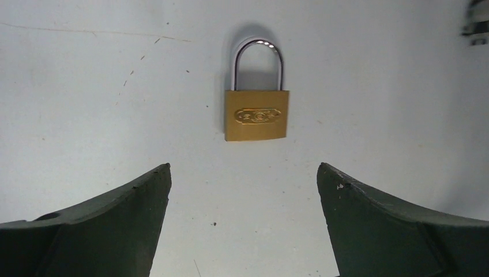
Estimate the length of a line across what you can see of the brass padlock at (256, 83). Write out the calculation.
Real size: about 10.0 cm
Endpoints: (256, 38), (256, 139)
Size in the image = 139 - 38 = 101 px
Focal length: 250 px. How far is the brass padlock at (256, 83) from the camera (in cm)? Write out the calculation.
Distance from the camera = focal length * real size / size in the image = 250 * 10.0 / 101 = 24.8 cm
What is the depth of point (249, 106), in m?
0.240
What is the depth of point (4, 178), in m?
0.201
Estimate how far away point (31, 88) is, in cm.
19.1
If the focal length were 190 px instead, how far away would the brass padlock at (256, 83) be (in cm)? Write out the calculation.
Distance from the camera = focal length * real size / size in the image = 190 * 10.0 / 101 = 18.8 cm
